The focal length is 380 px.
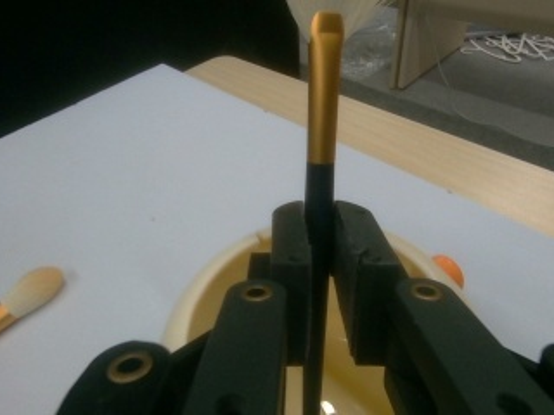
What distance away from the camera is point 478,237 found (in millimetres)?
252

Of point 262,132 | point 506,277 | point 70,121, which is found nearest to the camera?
point 506,277

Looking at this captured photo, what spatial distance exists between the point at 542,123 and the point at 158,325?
65.74 inches

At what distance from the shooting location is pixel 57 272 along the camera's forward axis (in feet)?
0.83

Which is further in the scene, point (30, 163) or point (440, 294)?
point (30, 163)

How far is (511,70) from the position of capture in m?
1.72

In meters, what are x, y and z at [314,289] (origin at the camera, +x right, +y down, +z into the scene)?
(0.009, 0.020, 0.093)

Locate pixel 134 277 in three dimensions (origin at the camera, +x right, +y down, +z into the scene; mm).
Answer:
(-97, 48, 257)

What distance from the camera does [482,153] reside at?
1.131ft

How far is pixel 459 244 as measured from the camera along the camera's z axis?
24.9 cm

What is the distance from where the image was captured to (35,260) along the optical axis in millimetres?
277

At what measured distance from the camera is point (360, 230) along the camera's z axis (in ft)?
0.28

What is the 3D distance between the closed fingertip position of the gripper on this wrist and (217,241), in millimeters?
170

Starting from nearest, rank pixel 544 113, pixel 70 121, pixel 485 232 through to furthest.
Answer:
1. pixel 485 232
2. pixel 70 121
3. pixel 544 113

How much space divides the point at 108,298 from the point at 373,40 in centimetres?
213.9

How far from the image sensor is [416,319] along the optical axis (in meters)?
0.06

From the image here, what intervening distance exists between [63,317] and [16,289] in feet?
0.11

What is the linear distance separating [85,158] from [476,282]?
34.7 centimetres

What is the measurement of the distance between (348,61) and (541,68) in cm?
88.4

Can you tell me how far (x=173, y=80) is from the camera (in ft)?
1.51

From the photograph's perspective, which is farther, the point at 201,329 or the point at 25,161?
the point at 25,161

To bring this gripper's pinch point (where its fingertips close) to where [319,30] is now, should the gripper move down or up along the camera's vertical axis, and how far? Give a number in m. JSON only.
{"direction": "up", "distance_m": 0.043}

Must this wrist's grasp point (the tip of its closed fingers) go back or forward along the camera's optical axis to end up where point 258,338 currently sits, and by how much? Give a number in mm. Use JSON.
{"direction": "back", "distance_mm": 55}

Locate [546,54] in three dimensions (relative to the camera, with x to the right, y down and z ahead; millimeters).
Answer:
(1308, -745, 1791)

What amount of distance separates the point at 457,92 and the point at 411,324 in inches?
71.56

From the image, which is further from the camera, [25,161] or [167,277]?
[25,161]

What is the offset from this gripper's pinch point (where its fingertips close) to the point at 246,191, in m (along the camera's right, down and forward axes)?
(-0.035, -0.020, 0.194)
